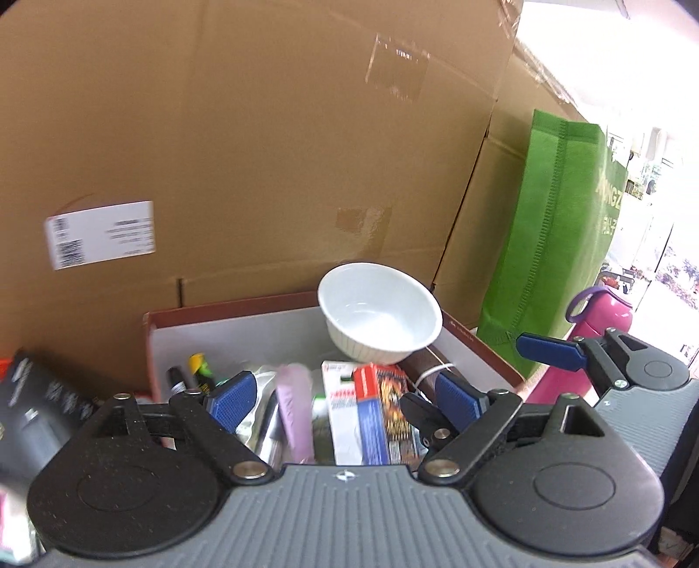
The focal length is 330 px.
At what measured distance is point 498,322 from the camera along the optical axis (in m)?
0.439

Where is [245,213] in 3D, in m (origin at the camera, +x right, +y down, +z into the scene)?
(-0.078, -0.065, 0.238)

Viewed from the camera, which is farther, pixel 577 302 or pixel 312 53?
pixel 577 302

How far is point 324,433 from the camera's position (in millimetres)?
230

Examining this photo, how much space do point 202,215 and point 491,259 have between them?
46.0 cm

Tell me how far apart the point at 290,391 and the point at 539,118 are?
1.386 feet

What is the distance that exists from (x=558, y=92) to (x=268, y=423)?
2.109ft

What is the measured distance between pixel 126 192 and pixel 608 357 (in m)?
0.316

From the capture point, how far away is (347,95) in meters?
0.224

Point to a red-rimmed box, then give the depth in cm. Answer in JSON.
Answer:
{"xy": [218, 326], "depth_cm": 27.4}

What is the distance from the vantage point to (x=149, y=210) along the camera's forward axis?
190mm

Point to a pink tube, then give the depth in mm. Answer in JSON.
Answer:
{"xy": [297, 411], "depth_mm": 235}

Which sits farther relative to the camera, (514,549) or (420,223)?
(420,223)

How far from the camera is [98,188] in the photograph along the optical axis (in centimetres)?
15.9

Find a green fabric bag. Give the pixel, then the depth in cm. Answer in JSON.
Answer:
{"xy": [563, 236], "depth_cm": 33.7}

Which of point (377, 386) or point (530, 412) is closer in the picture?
point (530, 412)

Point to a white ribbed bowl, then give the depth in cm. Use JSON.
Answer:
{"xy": [378, 313], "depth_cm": 34.9}

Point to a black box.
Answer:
[34,411]

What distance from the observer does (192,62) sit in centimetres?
14.7

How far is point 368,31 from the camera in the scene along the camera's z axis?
0.635 feet

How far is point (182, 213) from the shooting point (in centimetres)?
20.7

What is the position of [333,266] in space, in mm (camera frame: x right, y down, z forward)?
(-12, -30, 328)

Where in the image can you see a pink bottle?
(599, 331)
